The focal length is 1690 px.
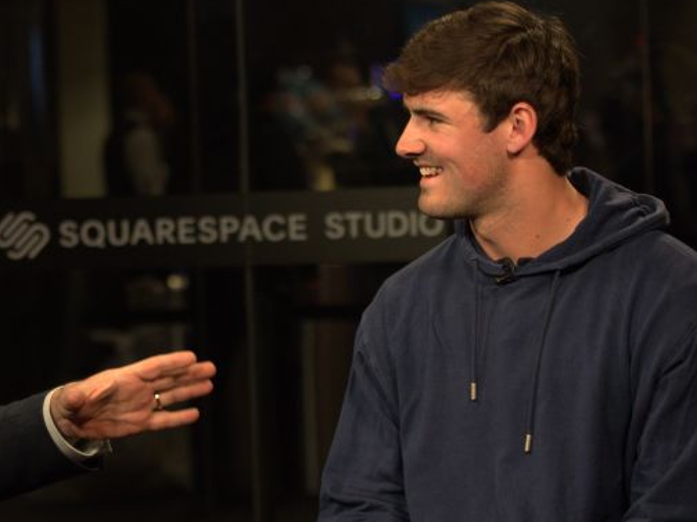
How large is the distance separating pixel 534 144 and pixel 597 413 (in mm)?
462

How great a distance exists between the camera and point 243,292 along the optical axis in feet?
15.5

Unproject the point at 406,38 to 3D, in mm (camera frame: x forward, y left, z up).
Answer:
(4664, -157, 610)

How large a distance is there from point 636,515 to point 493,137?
0.64m

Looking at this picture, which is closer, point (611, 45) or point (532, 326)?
point (532, 326)

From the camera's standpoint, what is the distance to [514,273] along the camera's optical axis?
269 cm

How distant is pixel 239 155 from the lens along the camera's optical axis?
4.71m

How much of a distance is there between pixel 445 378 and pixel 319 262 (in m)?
2.05

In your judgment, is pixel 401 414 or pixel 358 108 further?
pixel 358 108

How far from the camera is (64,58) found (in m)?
4.71

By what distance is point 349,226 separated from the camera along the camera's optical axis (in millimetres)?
4675

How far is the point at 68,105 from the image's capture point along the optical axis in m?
4.71

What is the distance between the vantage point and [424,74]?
108 inches

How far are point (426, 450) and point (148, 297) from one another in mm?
2203

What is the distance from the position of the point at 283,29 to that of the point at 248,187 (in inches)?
17.6

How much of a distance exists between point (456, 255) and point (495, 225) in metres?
0.10

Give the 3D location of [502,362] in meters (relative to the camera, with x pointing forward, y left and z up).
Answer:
(2.63, -0.23, -0.16)

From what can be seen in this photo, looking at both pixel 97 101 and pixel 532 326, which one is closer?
pixel 532 326

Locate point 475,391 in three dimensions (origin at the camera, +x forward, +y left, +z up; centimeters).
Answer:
(263, -19, -20)

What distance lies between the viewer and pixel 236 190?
471cm

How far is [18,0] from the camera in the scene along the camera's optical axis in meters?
4.69
